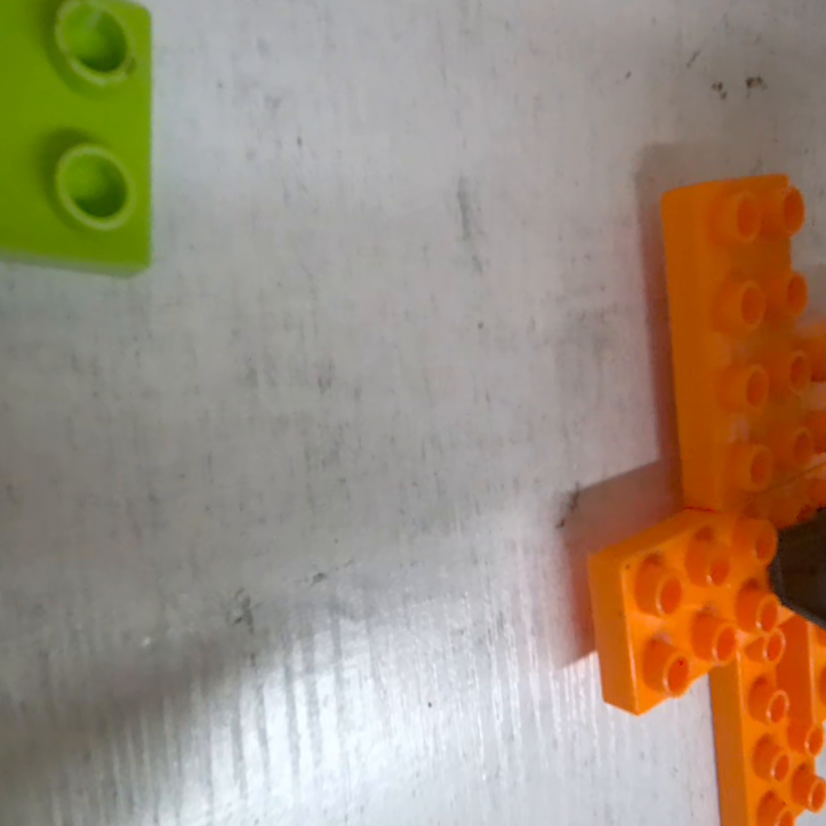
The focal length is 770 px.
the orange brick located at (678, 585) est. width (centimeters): 3
